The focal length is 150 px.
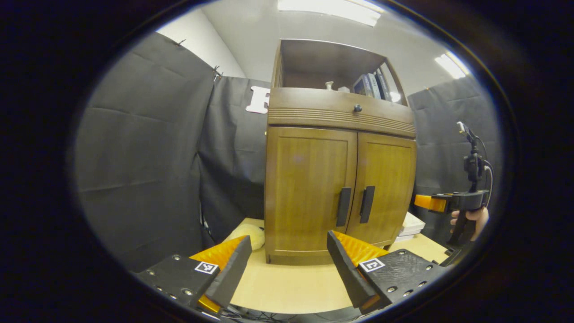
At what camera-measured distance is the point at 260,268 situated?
441 millimetres

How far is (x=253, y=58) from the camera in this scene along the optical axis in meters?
1.46

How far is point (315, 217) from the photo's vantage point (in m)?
0.45

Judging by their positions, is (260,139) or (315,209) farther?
(260,139)

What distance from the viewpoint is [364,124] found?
434 mm

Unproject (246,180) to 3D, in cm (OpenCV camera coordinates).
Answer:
(-27.0, 13.0, 93.9)

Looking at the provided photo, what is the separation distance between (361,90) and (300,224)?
0.81 metres

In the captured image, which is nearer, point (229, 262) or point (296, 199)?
point (229, 262)

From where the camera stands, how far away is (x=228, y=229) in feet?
3.01

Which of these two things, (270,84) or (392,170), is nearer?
(392,170)

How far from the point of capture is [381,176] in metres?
0.44

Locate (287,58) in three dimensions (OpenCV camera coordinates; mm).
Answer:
(6, -794, 705)

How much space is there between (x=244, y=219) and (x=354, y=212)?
0.76 m

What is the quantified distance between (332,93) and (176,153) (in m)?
0.85

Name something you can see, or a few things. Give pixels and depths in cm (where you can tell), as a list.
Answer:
- round knob (357, 107): 42.4 cm
- table (287, 287)
- brown wooden shoe cabinet (341, 148): 44.1 cm

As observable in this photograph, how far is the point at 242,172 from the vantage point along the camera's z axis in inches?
36.87

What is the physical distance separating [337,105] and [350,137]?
5.34 inches

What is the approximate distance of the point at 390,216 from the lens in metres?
0.44
